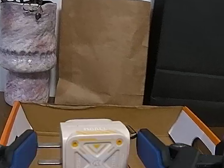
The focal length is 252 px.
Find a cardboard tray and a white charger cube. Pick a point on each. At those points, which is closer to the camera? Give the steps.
Cardboard tray: pixel (190, 129), depth ≈ 43.9 cm
White charger cube: pixel (94, 159), depth ≈ 13.9 cm
Depths: 13.9 < 43.9
Closer to the camera: white charger cube
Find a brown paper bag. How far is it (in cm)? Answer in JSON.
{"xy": [103, 52], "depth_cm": 56.6}
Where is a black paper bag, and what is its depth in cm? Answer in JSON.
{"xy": [205, 55], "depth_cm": 51.4}
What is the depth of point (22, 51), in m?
0.51
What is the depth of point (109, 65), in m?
0.57
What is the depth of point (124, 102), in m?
0.58
